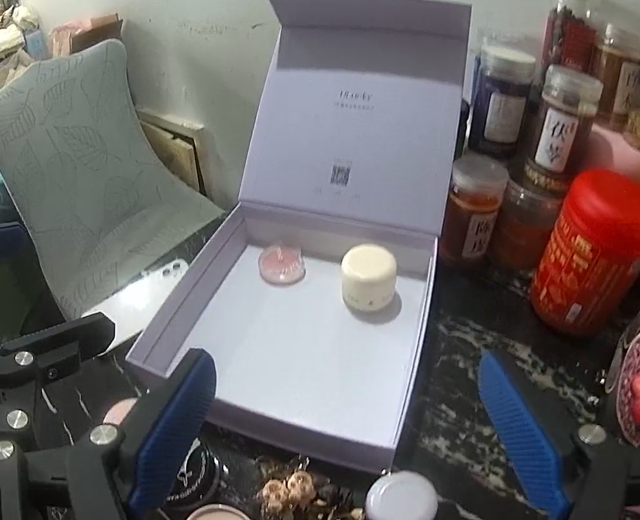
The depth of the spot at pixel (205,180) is 108.3 cm.
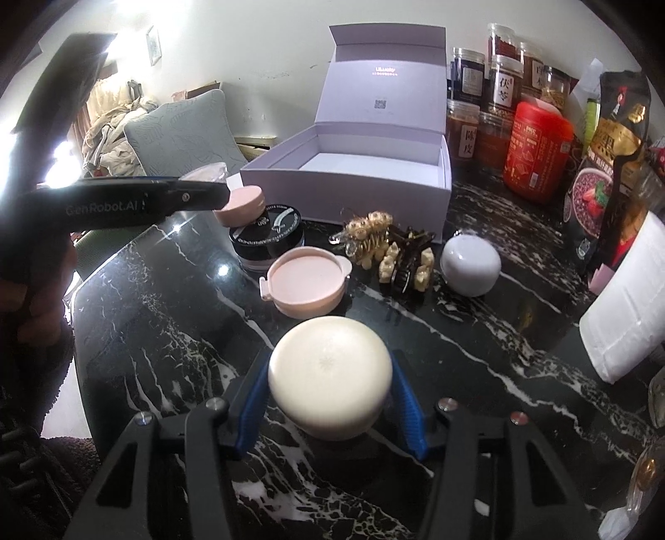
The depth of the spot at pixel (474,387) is 13.9 cm.
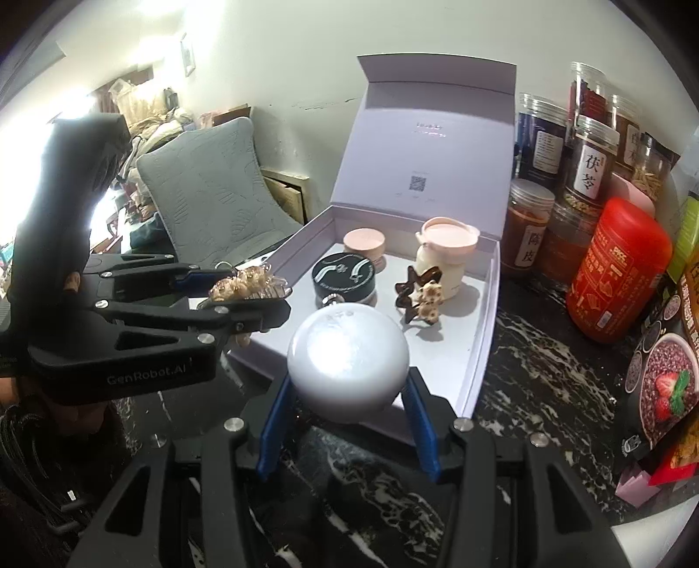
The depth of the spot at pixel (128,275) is 12.2 cm.
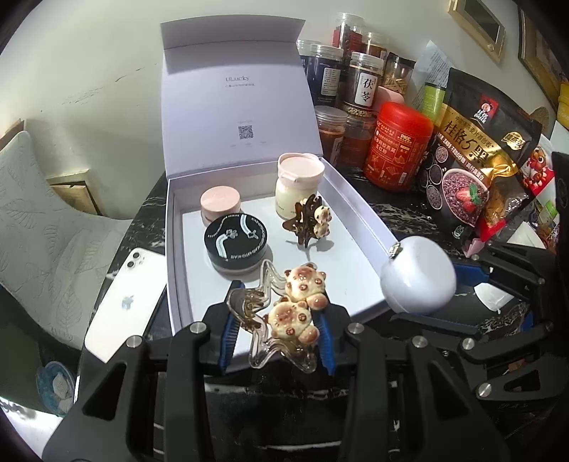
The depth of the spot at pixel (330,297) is 22.0 cm.
